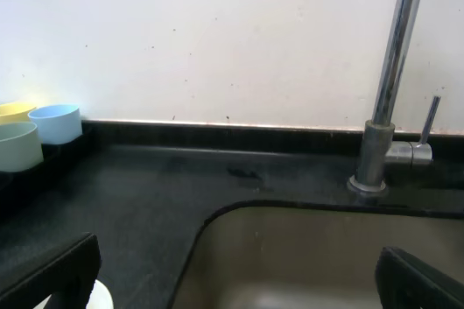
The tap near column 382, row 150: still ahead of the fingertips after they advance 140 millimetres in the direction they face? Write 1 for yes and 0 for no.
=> 1
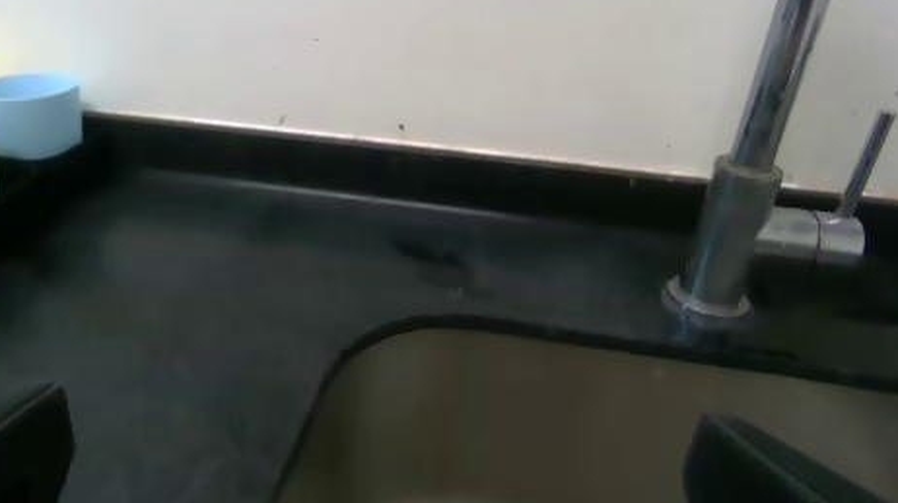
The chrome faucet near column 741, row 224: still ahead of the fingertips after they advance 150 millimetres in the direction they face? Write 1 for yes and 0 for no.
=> 1
